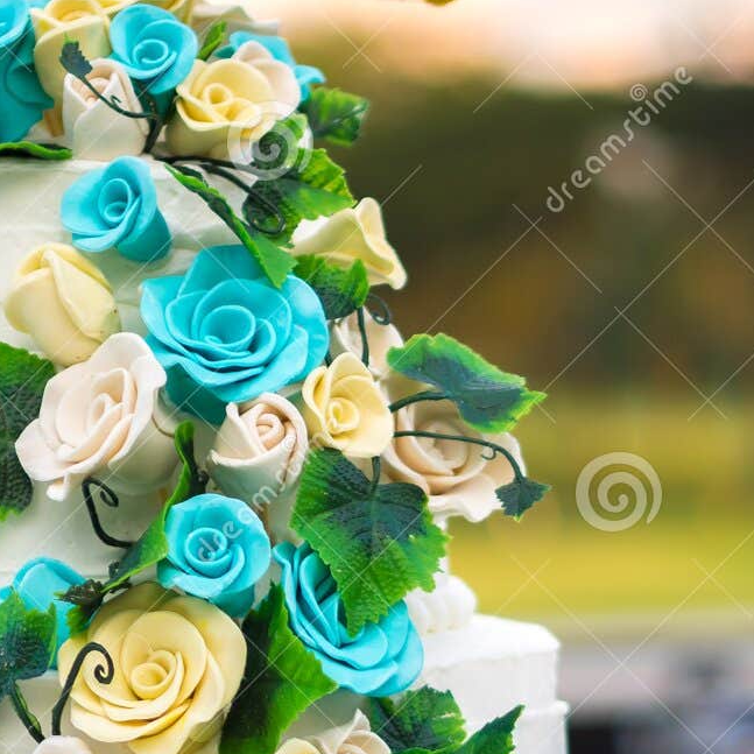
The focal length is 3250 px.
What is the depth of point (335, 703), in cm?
95.8
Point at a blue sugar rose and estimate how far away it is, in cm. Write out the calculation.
Position in the image: (231, 331)
Opposite edges: (143, 322), (329, 337)
Size in the image = sqrt((329 - 143)^2 + (337 - 322)^2) = 187 px
Real size: about 5.3 cm
Distance = focal length * real size / size in the image = 3250 * 5.3 / 187 = 92.1 cm
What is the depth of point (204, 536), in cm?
91.9
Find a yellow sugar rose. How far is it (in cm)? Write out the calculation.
Position in the image: (155, 673)
Opposite edges: (72, 723), (237, 624)
Size in the image = sqrt((237 - 72)^2 + (723 - 624)^2) = 192 px
Real size: about 5.4 cm
Distance = focal length * real size / size in the image = 3250 * 5.4 / 192 = 91.4 cm
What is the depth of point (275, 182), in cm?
96.1
